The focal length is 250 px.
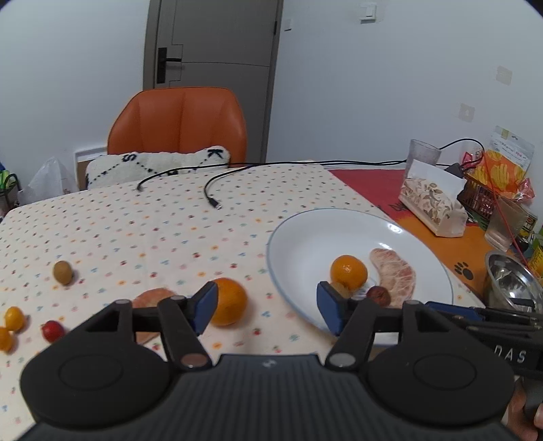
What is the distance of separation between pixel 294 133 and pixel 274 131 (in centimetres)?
27.1

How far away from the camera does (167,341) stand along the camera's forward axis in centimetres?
6.8

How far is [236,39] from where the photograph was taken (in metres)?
1.31

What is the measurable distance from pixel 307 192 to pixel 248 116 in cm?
141.7

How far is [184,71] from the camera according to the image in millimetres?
1296

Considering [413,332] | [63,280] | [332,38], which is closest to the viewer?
[413,332]

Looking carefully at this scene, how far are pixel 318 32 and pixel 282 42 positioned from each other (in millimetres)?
417

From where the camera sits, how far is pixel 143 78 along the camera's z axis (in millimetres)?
1200

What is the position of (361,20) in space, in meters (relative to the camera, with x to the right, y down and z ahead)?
(0.419, -0.941, 0.804)

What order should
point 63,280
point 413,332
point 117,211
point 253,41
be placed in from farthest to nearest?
point 253,41, point 117,211, point 63,280, point 413,332

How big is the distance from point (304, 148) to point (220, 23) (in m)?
1.00

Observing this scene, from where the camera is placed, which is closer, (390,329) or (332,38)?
(390,329)

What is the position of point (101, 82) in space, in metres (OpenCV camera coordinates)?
(-1.013, -0.875, 1.087)

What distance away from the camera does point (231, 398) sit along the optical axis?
0.150 feet

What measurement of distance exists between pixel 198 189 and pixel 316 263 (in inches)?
9.86

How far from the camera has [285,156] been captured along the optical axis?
163.4 cm

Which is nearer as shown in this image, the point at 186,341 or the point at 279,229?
the point at 186,341

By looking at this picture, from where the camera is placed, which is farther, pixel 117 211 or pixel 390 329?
pixel 117 211

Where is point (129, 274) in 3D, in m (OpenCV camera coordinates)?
(-0.152, 0.051, 0.241)

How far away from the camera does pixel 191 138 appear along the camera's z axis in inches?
30.88

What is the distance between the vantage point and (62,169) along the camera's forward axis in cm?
109.8

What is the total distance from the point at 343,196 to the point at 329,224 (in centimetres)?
16.5

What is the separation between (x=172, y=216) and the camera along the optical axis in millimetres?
346
